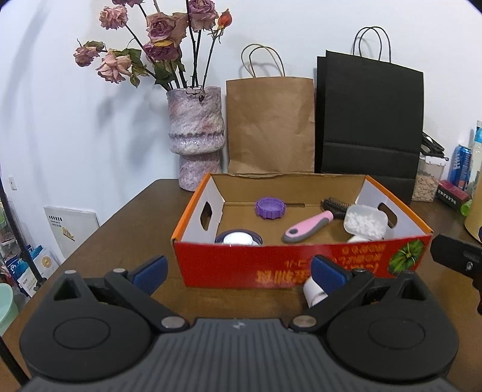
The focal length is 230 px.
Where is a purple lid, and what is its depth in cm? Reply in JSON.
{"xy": [270, 207], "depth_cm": 40.4}
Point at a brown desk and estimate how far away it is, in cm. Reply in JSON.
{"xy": [120, 238], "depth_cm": 35.7}
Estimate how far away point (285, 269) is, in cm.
23.6
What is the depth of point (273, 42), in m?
0.453
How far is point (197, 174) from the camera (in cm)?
51.2
